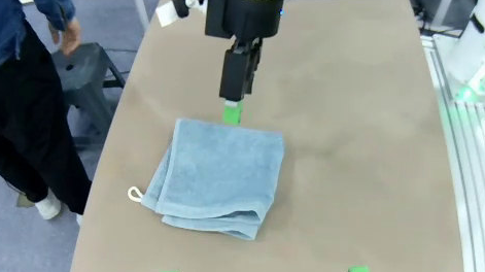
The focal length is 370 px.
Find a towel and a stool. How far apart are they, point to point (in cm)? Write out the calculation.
Towel: pixel (215, 178), depth ≈ 57.6 cm
Stool: pixel (91, 70), depth ≈ 131.9 cm
Difference in the image plane ≈ 75.2 cm
Depth difference = 131.9 - 57.6 = 74.3 cm
Straight-line distance = sqrt(difference in the image plane^2 + depth difference^2) = sqrt(75.2^2 + 74.3^2) = 105.7 cm
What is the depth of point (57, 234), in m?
1.453
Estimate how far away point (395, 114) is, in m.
0.639
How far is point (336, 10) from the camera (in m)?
0.768
